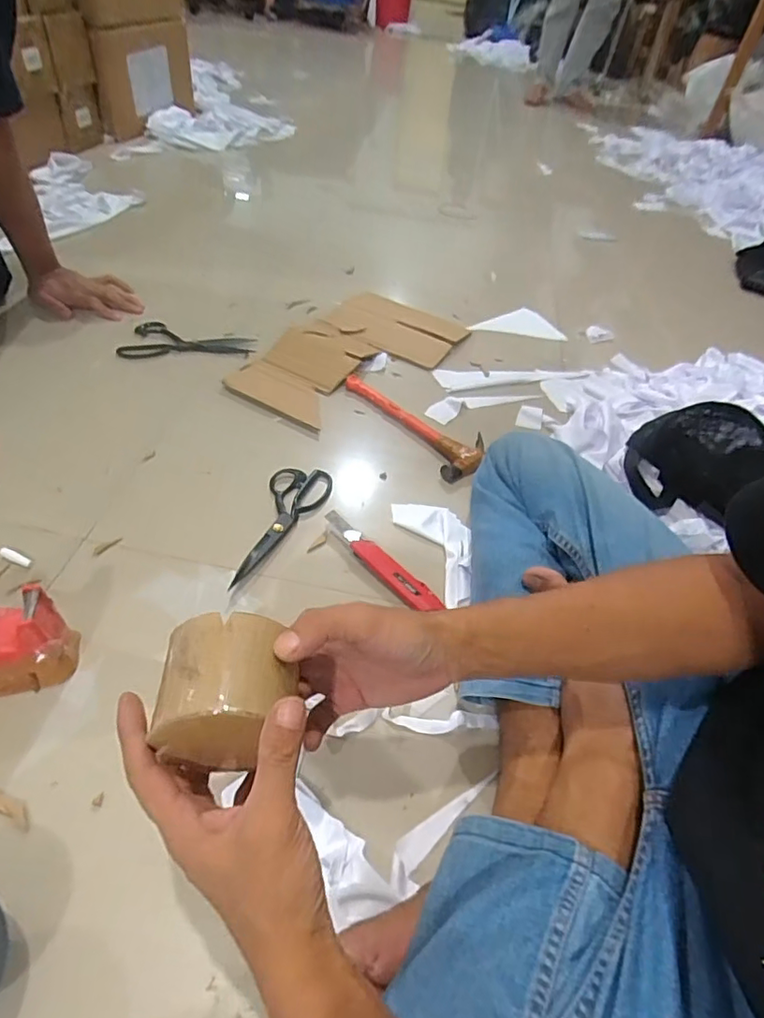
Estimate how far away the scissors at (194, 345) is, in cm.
97.4
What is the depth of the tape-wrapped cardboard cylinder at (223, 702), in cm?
34.8
